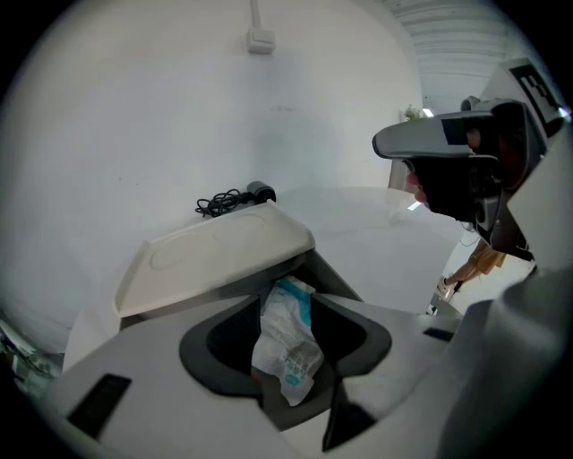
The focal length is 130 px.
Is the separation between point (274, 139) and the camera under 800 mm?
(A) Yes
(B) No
A
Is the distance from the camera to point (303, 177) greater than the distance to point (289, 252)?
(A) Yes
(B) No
A
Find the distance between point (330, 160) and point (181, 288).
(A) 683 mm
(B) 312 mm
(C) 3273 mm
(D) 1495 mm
A
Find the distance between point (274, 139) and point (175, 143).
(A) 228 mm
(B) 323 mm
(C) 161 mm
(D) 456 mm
B
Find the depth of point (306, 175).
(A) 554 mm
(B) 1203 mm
A
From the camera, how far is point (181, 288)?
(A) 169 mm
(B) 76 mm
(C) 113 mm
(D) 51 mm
C
